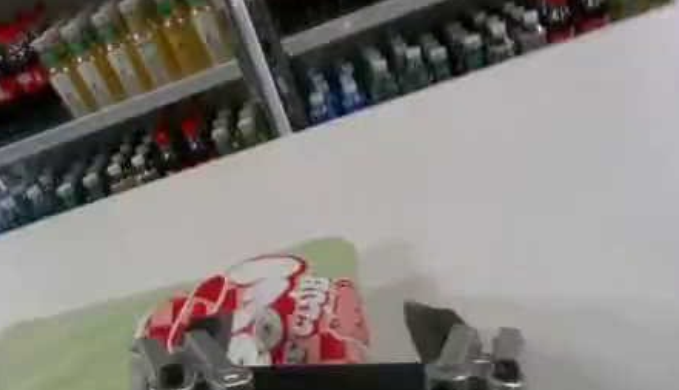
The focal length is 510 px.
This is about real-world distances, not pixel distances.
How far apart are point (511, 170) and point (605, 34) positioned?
0.227 m

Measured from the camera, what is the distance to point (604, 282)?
0.794ft

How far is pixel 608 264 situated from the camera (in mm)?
250

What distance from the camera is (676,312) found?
0.218m

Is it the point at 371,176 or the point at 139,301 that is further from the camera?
the point at 371,176

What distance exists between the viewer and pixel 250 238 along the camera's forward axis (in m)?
0.369

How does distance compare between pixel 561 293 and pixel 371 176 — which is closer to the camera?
pixel 561 293

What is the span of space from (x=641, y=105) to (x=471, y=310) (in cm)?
21.4

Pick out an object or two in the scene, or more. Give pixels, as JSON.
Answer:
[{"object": "graphic", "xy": [260, 305]}]

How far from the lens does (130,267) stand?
0.387 meters

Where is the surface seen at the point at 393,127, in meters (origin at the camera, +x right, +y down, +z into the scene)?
(0.046, -0.059, 0.452)

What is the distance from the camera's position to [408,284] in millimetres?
279

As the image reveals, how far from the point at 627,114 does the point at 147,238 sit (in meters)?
0.373

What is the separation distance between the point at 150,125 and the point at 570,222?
130.7 cm

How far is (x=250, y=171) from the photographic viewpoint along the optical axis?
18.39 inches

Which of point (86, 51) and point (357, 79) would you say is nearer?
point (86, 51)

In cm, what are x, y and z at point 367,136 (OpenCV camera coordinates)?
(2.3, -5.1, 45.2)

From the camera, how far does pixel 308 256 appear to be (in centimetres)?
32.5
